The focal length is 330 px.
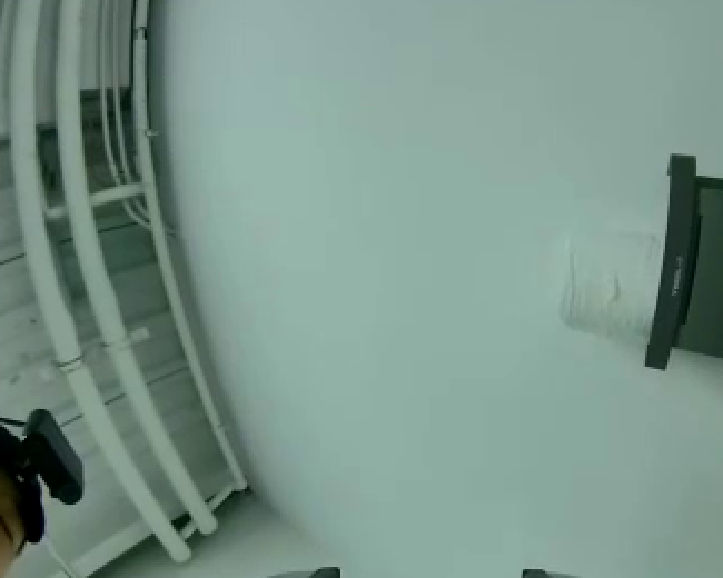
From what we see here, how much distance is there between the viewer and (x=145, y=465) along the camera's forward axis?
128.6 cm

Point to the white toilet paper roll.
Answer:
(608, 281)

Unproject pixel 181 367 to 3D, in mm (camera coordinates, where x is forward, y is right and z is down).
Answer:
(1475, -832, 316)

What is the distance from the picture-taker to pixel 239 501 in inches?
56.23

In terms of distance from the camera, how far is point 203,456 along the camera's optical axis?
1481 mm

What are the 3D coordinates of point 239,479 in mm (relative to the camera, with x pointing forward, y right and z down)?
(1356, -593, 818)

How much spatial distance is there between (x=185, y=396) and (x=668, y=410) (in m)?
1.72

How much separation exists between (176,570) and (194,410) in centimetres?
72.1

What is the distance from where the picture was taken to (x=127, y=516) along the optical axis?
3.612ft

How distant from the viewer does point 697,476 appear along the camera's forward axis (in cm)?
24.0

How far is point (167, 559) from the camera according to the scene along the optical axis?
1.11m

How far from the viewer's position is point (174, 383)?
57.06 inches

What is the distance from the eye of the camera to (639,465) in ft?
0.98

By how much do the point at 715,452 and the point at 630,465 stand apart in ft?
0.37

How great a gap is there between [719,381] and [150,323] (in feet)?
5.71
